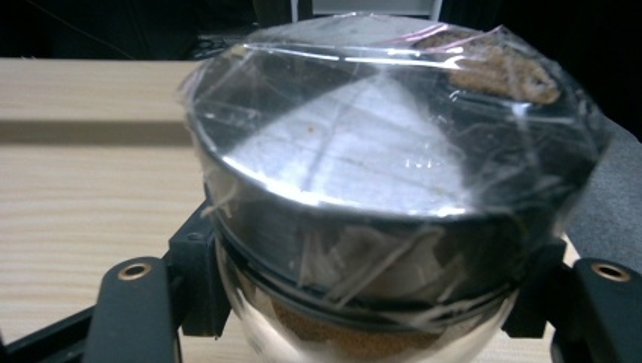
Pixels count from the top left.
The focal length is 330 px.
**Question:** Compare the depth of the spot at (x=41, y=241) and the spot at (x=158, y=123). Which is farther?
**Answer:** The spot at (x=158, y=123).

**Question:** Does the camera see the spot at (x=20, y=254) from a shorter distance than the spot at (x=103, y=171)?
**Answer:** Yes.

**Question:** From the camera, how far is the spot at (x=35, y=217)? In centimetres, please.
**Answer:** ~18 centimetres.

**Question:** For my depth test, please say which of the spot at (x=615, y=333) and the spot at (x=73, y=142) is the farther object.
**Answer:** The spot at (x=73, y=142).

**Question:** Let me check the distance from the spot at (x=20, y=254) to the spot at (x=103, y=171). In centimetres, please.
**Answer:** ~6 centimetres.

